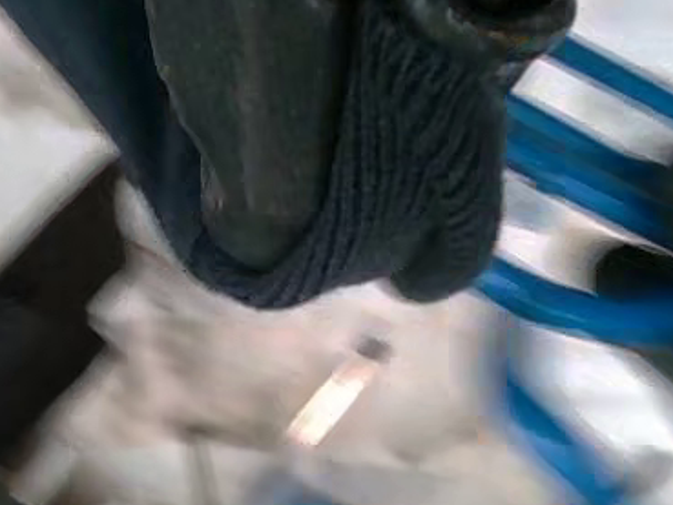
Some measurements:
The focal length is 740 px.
Q: How far away from the viewer does the spot at pixel 274,223 sit? Measure in inches. Number only.
A: 2.7
Q: the depth at the spot at pixel 340,267? Measure in inches. Number only.
A: 2.8
Q: Depth to the spot at pixel 431,186, please. Measure in inches. Number only.
A: 2.6
